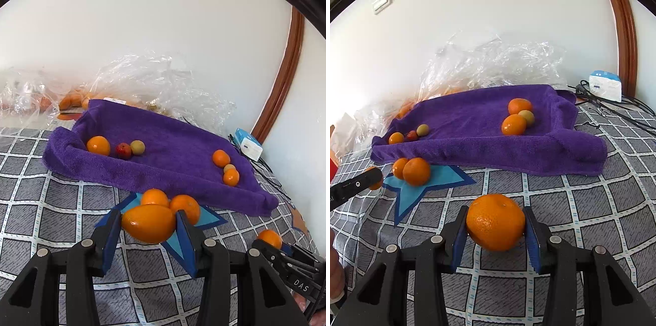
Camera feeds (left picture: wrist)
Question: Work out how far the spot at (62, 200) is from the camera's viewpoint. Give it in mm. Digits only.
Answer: 133

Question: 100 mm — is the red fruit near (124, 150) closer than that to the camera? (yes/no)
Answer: no

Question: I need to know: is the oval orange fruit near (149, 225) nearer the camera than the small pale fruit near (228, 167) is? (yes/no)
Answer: yes

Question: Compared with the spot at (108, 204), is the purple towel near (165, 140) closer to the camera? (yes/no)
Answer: no

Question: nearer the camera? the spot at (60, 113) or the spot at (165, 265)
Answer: spot at (165, 265)

